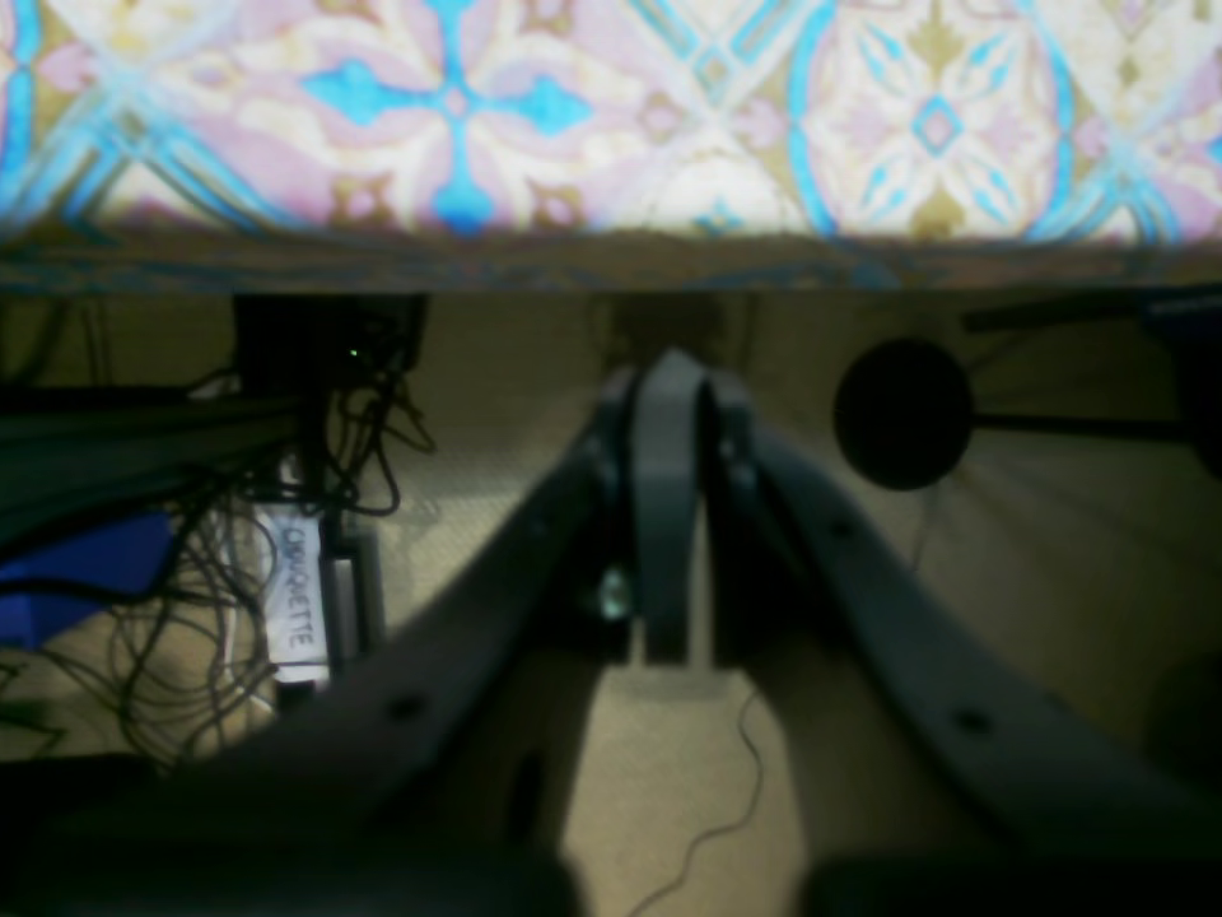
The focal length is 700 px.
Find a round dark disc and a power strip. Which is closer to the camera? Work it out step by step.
Round dark disc: at (904, 414), depth ≈ 103.1 cm
Power strip: at (293, 599), depth ≈ 80.0 cm
Depths: 80.0 < 103.1
Answer: power strip
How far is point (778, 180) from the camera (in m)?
0.179
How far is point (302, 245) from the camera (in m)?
0.167
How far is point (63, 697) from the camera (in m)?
0.835
